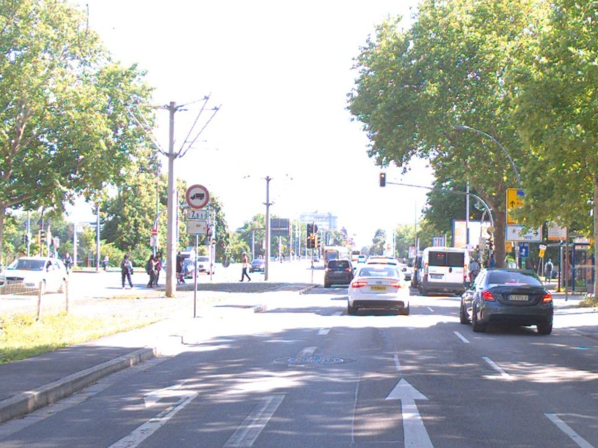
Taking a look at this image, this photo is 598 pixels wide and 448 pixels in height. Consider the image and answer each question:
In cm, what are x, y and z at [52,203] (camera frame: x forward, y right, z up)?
(6599, -1620, 125)

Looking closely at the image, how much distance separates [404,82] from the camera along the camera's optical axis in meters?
55.4

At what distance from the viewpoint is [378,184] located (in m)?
66.9

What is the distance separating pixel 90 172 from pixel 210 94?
26204mm

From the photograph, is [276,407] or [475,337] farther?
[475,337]

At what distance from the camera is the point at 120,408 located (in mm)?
10458

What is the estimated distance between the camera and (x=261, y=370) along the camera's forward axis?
44.2 feet

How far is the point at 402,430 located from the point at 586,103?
25.7 m

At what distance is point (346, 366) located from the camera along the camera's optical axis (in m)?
13.9

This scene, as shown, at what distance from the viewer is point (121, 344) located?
16802 mm

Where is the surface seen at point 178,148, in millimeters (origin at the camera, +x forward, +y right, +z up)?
(38136, -4625, 2787)

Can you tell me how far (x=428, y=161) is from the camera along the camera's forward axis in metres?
53.7

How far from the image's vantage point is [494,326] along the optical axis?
23.2m

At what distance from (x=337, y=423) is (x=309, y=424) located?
27cm

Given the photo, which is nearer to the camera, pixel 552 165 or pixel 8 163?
pixel 552 165

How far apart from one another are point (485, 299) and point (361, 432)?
1288 cm

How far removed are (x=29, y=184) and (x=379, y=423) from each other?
55.0 meters

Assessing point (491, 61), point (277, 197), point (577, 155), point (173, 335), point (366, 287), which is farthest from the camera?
point (277, 197)

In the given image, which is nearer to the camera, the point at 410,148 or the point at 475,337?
the point at 475,337

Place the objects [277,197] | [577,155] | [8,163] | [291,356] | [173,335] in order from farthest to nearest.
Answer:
[277,197] > [8,163] > [577,155] > [173,335] > [291,356]

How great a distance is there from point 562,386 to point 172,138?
27.8m

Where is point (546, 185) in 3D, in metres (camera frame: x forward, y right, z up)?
(34.25, 8.90, 1.32)

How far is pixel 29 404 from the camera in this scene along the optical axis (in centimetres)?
1055
